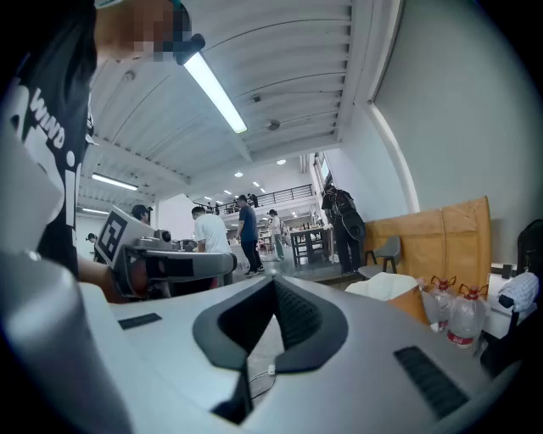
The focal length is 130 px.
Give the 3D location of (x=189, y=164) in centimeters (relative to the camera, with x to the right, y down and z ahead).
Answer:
(-193.1, -112.2, 259.3)

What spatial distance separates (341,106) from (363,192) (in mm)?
1509

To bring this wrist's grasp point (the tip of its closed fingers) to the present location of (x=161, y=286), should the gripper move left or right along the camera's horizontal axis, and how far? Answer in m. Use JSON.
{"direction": "left", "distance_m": 0.125}

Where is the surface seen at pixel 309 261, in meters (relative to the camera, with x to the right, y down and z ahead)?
(0.867, 1.146, 2.841)

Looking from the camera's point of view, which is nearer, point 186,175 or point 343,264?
point 343,264

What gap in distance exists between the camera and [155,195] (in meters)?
3.354

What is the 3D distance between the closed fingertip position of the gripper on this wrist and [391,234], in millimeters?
1925

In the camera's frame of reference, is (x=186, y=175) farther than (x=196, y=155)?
Yes

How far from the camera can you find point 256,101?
56.94 inches

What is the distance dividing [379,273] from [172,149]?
3.540m

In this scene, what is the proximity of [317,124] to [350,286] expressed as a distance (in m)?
2.594

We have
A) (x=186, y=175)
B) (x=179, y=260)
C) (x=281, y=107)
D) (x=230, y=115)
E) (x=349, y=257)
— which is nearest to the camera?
(x=179, y=260)

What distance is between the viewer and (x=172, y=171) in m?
2.607

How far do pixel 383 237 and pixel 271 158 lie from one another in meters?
2.468

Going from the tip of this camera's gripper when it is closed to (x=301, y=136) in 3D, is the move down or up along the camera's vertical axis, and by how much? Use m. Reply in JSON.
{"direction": "up", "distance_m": 1.633}

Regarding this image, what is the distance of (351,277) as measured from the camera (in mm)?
1768

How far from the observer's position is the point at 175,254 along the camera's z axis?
11.4 cm

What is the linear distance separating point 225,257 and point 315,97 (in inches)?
92.44

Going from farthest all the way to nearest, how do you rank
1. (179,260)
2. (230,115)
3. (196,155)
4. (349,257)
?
(196,155), (349,257), (230,115), (179,260)

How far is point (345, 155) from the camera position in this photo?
89.76 inches

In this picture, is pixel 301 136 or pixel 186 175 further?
pixel 186 175

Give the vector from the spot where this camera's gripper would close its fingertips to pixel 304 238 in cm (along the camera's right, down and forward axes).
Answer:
(79.8, 58.9, 299.2)

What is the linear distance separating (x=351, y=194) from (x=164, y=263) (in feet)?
9.737

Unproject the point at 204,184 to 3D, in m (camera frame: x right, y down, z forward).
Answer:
(-1.796, -0.760, 3.147)

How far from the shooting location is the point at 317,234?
3.149 meters

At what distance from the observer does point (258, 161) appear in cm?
266.4

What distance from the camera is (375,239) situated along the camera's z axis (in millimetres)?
1653
